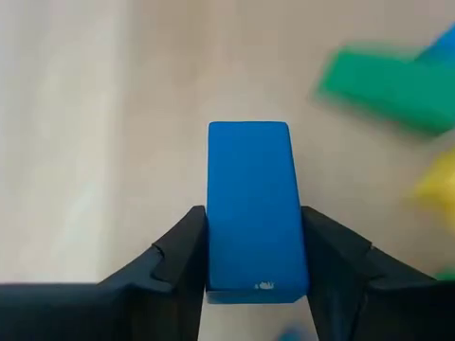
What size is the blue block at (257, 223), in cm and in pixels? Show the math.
Physical size ≈ 5.8 cm
Endpoints: (257, 122), (257, 302)
Size in the image = 302 − 122 = 180 px
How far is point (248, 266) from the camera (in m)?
0.084
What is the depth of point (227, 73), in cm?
16.4
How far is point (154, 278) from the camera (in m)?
0.061
